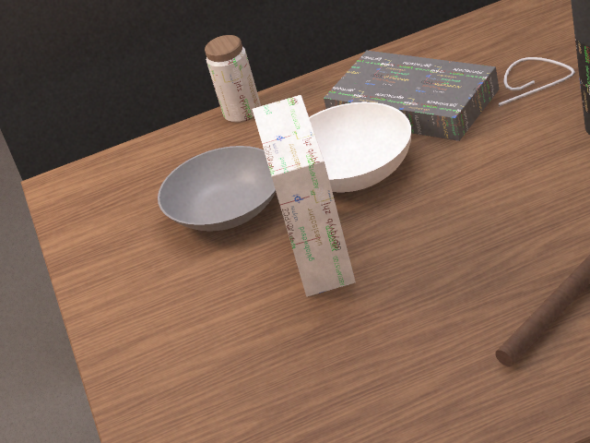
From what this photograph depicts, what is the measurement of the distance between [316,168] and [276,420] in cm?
30.9

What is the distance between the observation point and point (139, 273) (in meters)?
1.883

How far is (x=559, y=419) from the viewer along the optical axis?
1503 mm

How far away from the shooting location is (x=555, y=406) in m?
1.519

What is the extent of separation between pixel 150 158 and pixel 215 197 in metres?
0.180

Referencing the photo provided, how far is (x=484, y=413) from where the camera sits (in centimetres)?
153.5

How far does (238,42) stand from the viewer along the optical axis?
6.784ft

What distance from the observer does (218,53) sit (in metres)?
2.057

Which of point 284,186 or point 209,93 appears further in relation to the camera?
point 209,93

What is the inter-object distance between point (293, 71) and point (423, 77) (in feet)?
1.640

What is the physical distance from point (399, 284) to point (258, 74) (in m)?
0.836

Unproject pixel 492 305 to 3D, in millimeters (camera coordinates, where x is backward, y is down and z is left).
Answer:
(-1673, 104, -246)

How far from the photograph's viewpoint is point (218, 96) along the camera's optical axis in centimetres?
211.2

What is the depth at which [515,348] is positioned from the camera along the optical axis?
1.573m

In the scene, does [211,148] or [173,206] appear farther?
[211,148]

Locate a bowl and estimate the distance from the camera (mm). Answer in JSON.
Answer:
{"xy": [218, 188], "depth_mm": 1994}

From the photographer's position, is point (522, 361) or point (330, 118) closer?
point (522, 361)

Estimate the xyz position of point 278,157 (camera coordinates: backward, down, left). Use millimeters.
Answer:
(-1672, -80, 20)
